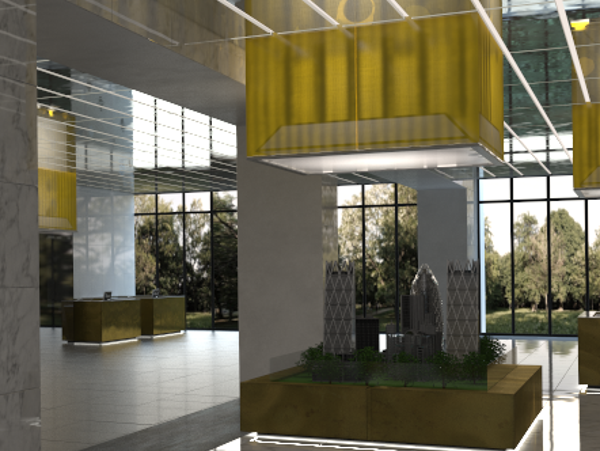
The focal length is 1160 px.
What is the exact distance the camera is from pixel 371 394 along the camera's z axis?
17579 millimetres

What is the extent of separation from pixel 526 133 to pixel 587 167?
5.57 m

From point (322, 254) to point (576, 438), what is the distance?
602cm

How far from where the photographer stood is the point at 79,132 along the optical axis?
92.3 feet

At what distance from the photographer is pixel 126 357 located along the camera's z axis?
33857 mm

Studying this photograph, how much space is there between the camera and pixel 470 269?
65.5 feet

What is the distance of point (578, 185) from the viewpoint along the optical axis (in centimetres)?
2744

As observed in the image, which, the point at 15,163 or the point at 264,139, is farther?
the point at 264,139

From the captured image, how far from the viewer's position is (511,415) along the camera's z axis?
17.2 meters

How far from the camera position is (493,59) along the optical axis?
1901cm

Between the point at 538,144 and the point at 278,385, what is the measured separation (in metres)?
19.6

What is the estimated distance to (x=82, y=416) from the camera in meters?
19.9

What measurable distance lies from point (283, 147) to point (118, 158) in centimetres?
1805

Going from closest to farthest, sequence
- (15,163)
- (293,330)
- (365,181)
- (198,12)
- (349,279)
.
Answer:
(15,163)
(198,12)
(349,279)
(293,330)
(365,181)

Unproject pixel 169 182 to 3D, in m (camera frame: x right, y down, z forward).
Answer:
(-4.80, -1.66, 45.34)

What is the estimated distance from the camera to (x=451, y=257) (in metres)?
45.4

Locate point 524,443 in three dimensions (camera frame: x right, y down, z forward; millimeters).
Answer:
(3026, 3138, 18510)

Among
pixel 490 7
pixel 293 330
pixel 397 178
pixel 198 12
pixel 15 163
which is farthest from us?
pixel 397 178

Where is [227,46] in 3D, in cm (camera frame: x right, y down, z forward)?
(-104, -263, 1779)

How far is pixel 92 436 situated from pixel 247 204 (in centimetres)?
757

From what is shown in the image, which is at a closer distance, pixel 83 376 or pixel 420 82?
pixel 420 82

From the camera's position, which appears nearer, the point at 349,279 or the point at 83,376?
the point at 349,279

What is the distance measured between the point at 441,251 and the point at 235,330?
9326 mm
